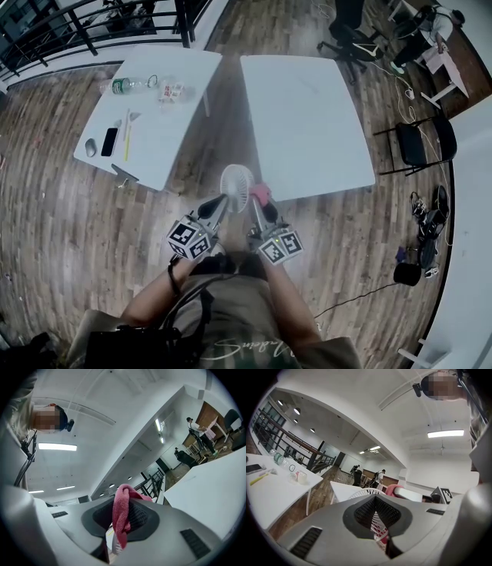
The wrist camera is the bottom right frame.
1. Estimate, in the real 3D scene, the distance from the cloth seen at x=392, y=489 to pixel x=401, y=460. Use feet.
about 8.6 feet
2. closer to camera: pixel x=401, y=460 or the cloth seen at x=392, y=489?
the cloth seen at x=392, y=489
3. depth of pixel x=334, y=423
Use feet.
about 10.8 feet
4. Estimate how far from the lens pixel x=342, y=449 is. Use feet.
about 17.7 feet
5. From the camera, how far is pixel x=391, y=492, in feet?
about 0.5 feet
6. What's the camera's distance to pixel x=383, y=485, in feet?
about 10.8 feet
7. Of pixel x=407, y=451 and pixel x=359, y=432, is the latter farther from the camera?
yes
